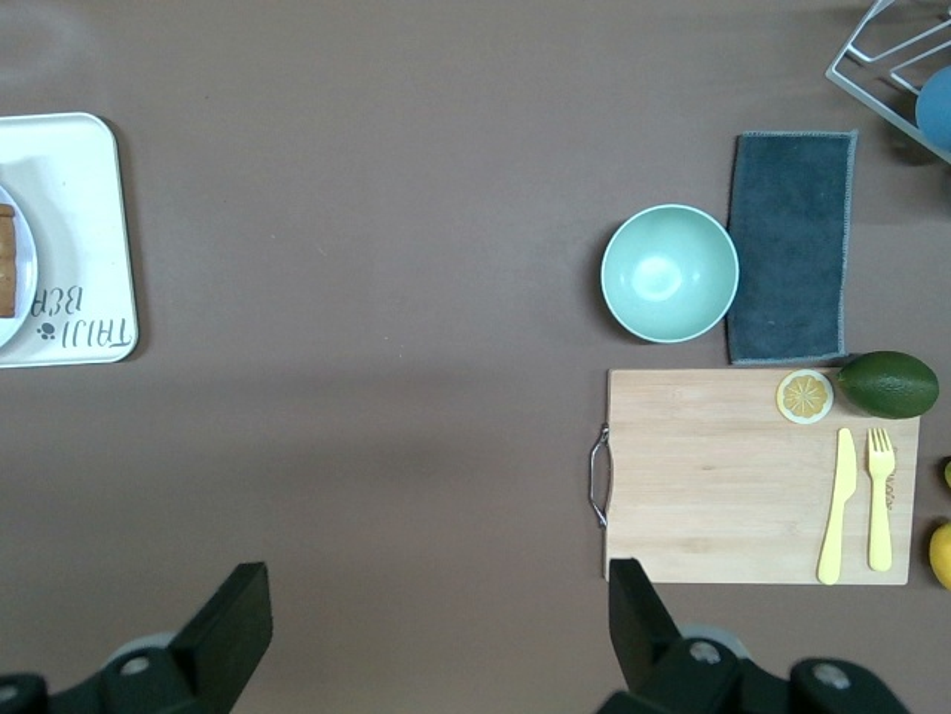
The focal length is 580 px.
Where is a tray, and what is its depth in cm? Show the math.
Location: (57, 156)
Edge pixels: (69, 113), (69, 363)
Size in pixels = 363 - 113 = 250 px
Real size ≈ 26.8 cm
Distance = focal length * real size / size in pixels = 580 * 26.8 / 250 = 62.2 cm
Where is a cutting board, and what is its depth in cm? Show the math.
Location: (721, 484)
Edge pixels: (611, 474), (914, 477)
Size in pixels = sqrt((914 - 611)^2 + (477 - 474)^2) = 303 px
Real size ≈ 32.5 cm
Distance = focal length * real size / size in pixels = 580 * 32.5 / 303 = 62.2 cm
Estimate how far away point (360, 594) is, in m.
0.65
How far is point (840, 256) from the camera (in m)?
0.60
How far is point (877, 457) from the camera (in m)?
0.60
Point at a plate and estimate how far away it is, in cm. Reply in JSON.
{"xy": [24, 237], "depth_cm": 62.1}
